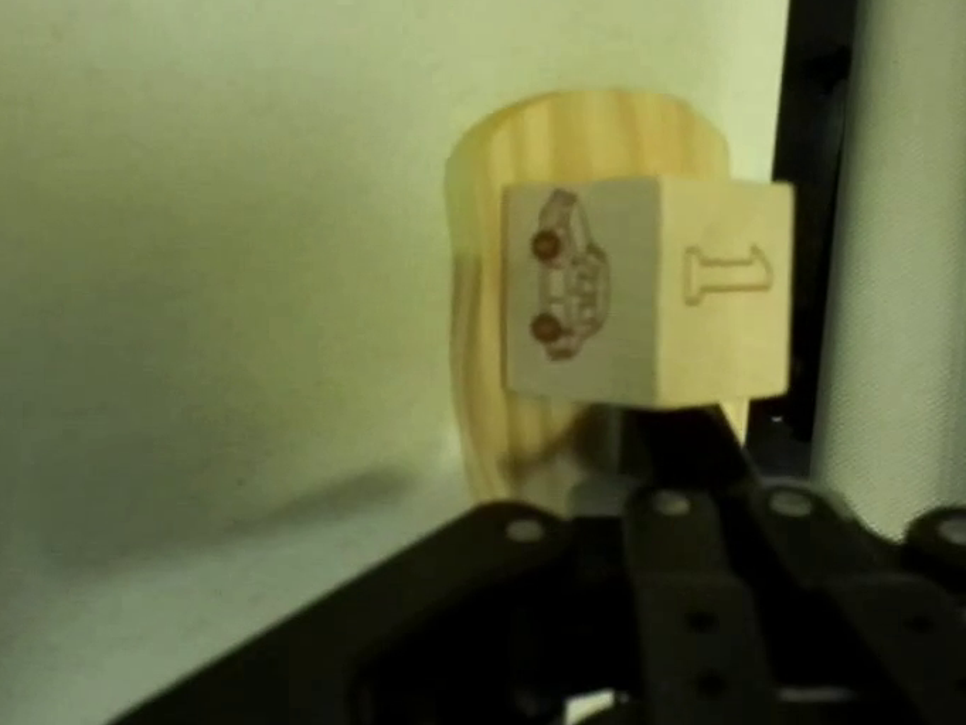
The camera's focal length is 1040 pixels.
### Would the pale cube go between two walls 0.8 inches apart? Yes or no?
No

